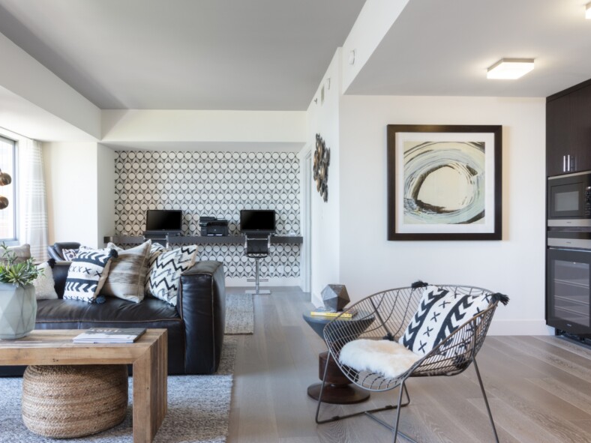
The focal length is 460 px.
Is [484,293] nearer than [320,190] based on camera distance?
Yes

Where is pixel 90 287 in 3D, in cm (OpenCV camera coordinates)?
(-142, 46, 314)

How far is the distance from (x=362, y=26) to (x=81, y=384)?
309 cm

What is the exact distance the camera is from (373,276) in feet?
14.1

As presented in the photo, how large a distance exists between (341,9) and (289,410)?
2.92 metres

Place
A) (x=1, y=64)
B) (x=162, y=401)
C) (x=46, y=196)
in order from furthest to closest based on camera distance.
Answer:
(x=46, y=196) > (x=1, y=64) > (x=162, y=401)

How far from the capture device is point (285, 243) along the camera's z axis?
6.93 m

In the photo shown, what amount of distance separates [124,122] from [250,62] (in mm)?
2742

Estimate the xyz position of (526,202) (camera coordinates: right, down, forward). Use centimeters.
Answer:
(215, -18, 446)

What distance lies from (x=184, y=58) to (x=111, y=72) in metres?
0.98

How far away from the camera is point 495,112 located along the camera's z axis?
4454mm

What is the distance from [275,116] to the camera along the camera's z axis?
6.77 meters

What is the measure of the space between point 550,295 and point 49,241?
6316mm

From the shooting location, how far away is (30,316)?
2186 mm

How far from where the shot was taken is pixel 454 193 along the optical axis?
4356 millimetres

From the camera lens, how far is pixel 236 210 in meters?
7.45

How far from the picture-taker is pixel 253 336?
13.8ft

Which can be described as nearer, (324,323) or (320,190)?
(324,323)

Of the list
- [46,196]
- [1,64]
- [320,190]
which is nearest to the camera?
[1,64]

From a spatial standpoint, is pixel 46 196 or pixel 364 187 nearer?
pixel 364 187

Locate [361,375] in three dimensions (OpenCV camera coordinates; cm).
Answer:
(42, 100, 302)

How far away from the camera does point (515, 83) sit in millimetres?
4068

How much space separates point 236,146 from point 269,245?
1.60 metres
